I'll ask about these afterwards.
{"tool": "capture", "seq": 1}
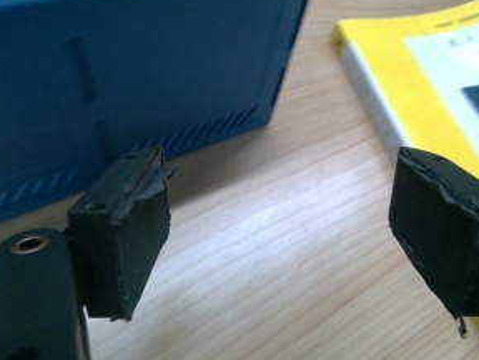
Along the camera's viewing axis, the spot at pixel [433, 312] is 0.154 metres out.
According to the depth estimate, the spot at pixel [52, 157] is 0.138 metres from the camera.
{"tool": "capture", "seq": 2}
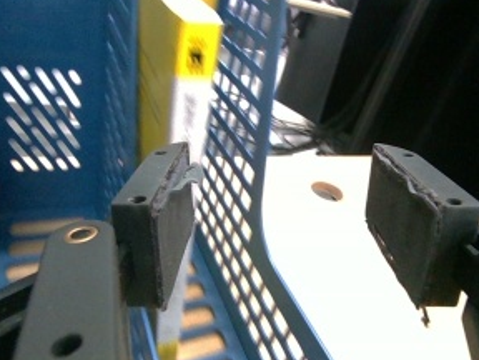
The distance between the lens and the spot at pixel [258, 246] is 0.242 metres.
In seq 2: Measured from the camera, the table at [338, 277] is 0.356 metres away.
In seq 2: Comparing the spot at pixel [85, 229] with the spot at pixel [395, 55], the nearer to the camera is the spot at pixel [85, 229].
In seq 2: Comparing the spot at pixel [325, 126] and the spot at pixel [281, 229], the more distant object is the spot at pixel [325, 126].
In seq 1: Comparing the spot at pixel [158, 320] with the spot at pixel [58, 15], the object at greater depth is the spot at pixel [158, 320].
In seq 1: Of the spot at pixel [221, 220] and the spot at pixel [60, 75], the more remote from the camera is the spot at pixel [221, 220].
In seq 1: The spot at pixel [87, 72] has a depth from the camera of 0.116 metres.
